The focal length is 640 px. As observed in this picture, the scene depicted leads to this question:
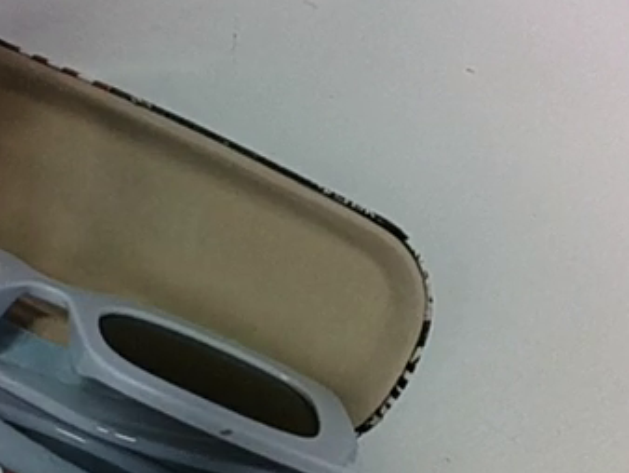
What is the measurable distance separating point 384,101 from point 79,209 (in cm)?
16.8

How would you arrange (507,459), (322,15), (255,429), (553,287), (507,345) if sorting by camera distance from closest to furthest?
1. (255,429)
2. (507,459)
3. (507,345)
4. (553,287)
5. (322,15)

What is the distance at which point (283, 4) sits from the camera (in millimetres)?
287

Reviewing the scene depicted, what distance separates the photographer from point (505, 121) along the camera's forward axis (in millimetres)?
300

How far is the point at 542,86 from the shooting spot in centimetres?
34.5

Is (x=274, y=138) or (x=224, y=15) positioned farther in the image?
(x=224, y=15)

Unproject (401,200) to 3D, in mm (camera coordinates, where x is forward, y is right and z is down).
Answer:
(233, 32, -13)

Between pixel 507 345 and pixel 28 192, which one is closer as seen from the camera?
pixel 28 192

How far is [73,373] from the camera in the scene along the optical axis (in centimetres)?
11.5

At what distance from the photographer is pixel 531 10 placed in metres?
0.418

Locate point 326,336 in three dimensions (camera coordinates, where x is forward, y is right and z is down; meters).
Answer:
(0.138, 0.003, 0.022)

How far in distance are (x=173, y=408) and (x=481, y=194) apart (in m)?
0.180

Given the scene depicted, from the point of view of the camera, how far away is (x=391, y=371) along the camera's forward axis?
14.2 centimetres

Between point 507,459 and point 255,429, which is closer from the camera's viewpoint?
point 255,429

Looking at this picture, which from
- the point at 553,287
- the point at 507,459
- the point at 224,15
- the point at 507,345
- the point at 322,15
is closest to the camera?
the point at 507,459

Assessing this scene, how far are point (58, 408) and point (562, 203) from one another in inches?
9.39

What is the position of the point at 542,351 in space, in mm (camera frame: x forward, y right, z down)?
(215, 81, 39)

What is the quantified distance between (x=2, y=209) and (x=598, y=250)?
0.240 meters

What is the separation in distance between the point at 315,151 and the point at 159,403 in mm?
139

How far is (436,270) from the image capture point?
0.217 m

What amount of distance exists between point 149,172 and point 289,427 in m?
0.059

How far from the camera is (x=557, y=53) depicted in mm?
387

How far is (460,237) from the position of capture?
0.233m
